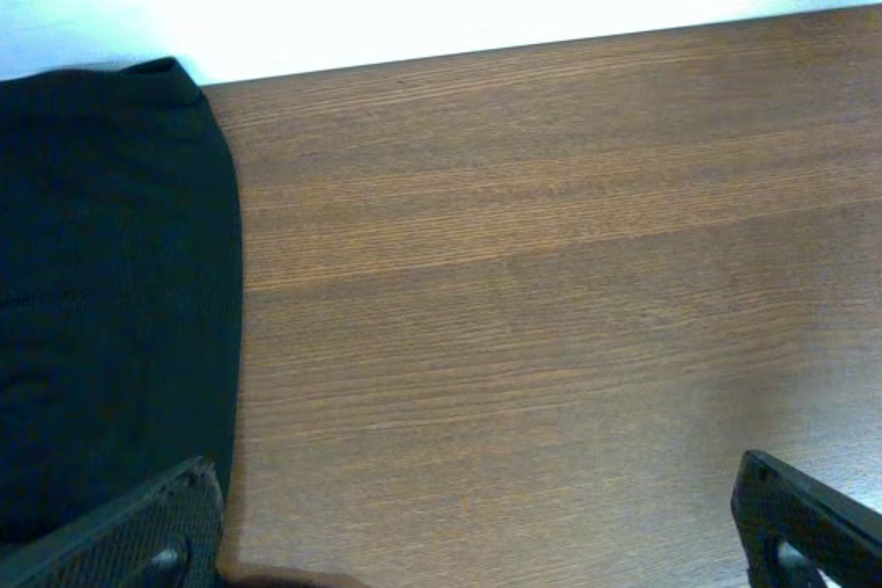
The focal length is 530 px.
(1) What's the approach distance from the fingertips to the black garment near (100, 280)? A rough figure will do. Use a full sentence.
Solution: Along the tool axis, the black garment near (100, 280) sits beyond the tool tip by 239 mm.
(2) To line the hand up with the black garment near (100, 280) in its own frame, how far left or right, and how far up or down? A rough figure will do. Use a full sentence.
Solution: Aligning the claw with the black garment near (100, 280) in the end effector's frame takes 248 mm to the left and 70 mm down.
